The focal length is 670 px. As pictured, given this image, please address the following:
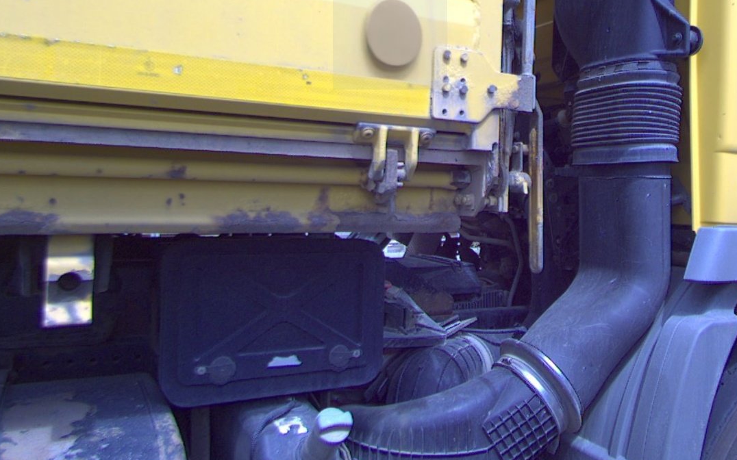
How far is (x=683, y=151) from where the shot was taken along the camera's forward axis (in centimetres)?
160

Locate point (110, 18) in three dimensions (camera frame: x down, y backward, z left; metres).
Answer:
(-0.38, -1.30, 0.47)

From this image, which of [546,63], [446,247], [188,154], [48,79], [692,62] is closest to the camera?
[188,154]

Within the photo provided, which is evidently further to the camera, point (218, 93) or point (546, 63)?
point (546, 63)

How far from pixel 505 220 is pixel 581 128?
0.81 metres

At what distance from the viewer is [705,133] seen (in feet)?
4.56

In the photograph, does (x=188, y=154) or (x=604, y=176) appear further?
(x=604, y=176)

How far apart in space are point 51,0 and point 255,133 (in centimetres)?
48

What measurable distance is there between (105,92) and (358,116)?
493mm

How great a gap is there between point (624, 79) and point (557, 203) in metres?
0.46

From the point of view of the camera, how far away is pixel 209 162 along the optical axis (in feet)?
4.13

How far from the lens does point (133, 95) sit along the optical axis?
4.32ft

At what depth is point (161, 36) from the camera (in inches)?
52.7

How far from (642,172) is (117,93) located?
113cm

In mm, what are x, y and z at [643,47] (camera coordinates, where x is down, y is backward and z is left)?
(-413, -1497, -647)

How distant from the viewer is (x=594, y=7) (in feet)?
5.82

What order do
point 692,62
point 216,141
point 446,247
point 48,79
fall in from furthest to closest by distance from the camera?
1. point 446,247
2. point 692,62
3. point 48,79
4. point 216,141

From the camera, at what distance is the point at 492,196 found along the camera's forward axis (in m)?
2.62

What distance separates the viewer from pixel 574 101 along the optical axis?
1.63 metres

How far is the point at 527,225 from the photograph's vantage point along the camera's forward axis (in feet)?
7.17

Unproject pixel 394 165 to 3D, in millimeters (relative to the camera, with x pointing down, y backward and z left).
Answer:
(-115, -1248, -51)

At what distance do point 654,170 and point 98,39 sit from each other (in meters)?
1.24

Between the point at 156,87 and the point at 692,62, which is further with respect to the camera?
the point at 692,62
